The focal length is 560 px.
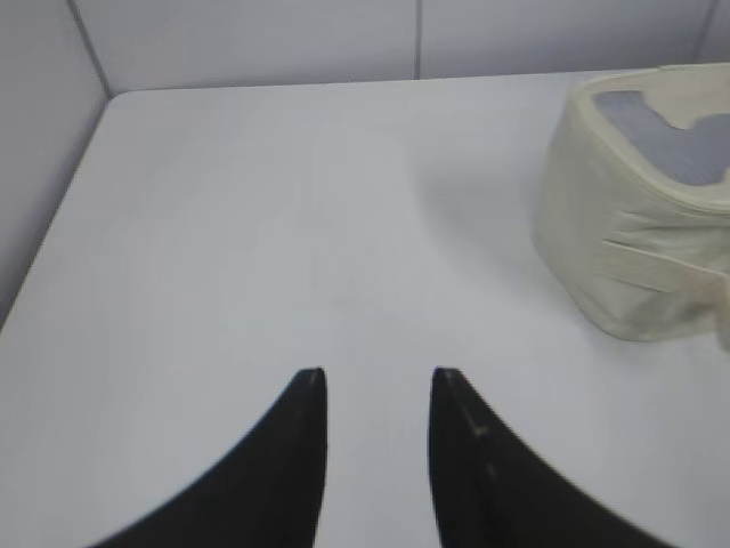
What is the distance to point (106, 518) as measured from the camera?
0.34m

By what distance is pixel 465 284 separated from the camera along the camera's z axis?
0.47m

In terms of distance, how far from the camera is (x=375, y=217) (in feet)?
1.72

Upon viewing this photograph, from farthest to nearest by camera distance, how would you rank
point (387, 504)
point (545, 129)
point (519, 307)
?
point (545, 129), point (519, 307), point (387, 504)

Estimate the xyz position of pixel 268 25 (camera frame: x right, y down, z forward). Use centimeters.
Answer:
(-11.2, -26.7, 65.7)

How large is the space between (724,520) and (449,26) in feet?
1.87

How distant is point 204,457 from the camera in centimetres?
36.6

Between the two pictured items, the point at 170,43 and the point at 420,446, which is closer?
the point at 420,446

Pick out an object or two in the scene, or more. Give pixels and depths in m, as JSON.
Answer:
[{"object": "side wall", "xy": [47, 103], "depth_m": 0.565}, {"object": "bag", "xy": [639, 206], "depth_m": 0.344}]

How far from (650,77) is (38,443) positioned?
19.37 inches

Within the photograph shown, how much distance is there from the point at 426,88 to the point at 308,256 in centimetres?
30.7

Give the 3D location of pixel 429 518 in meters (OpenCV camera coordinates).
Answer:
(0.038, 0.158, 0.338)

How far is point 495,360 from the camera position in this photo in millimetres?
414

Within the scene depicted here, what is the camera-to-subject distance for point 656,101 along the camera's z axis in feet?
1.30

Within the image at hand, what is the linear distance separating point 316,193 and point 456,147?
0.16 m

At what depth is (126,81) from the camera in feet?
2.25

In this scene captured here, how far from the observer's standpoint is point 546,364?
41.1 centimetres

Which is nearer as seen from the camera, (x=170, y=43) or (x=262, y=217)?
(x=262, y=217)
